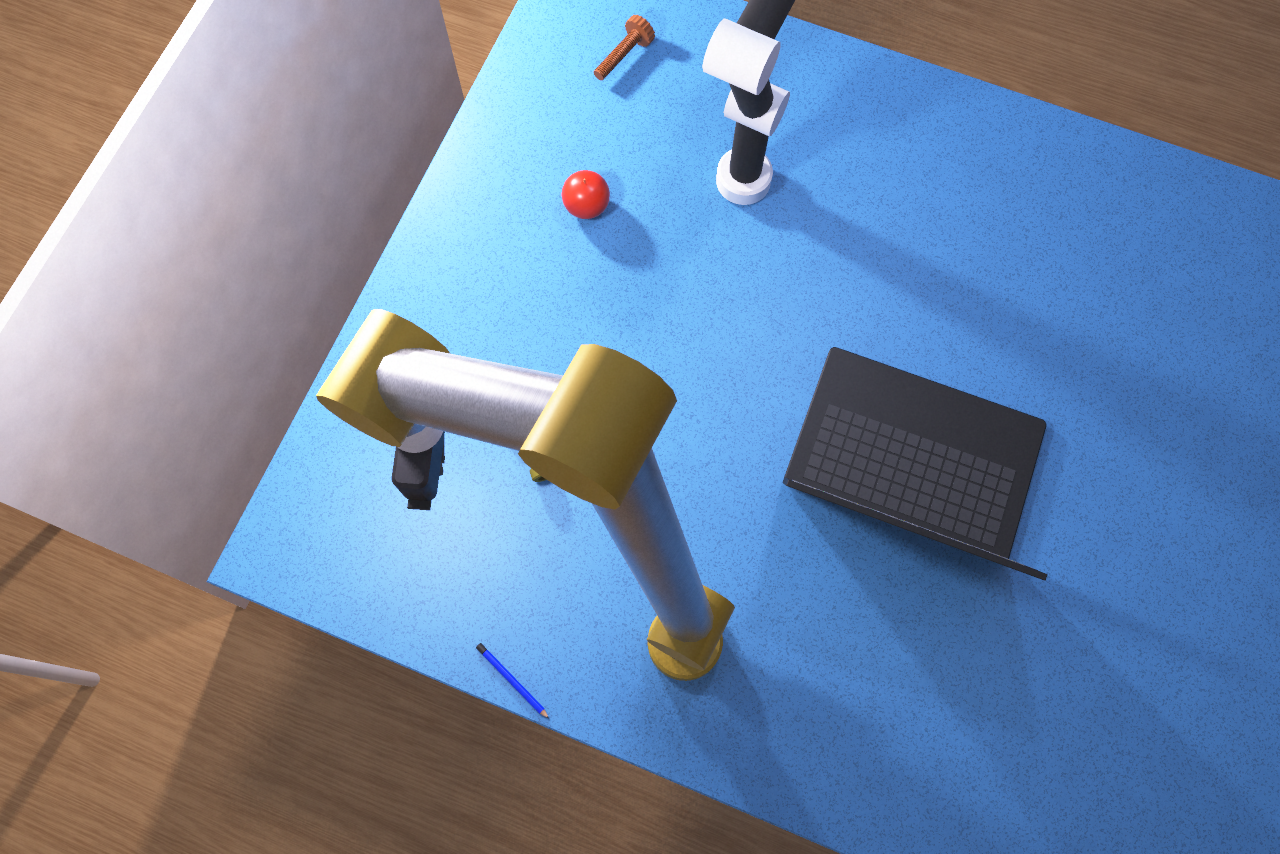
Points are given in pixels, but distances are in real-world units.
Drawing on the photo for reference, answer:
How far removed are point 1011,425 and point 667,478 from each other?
18.65 inches

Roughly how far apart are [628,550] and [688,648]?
359 millimetres

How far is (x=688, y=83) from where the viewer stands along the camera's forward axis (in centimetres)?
165.8

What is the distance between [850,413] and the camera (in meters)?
1.48

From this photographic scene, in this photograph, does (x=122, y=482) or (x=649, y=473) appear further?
(x=122, y=482)

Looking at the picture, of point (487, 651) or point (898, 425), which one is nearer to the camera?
point (487, 651)

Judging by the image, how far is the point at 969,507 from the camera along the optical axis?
1.44 meters

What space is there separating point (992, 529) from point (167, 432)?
124.0 cm

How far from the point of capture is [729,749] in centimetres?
135.5

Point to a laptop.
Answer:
(918, 456)

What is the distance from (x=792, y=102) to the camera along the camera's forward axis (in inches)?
64.88

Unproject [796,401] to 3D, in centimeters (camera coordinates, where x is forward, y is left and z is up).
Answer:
(149.8, -21.6, 3.5)

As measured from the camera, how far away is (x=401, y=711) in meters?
2.18

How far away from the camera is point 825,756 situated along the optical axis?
135.3cm

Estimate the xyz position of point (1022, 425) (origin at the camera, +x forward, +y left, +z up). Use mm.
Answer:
(1475, -520, 2)

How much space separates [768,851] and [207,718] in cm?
114.2

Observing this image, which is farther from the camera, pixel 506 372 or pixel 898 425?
pixel 898 425

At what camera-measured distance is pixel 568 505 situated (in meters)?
1.45

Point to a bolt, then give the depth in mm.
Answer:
(634, 37), 1648 mm
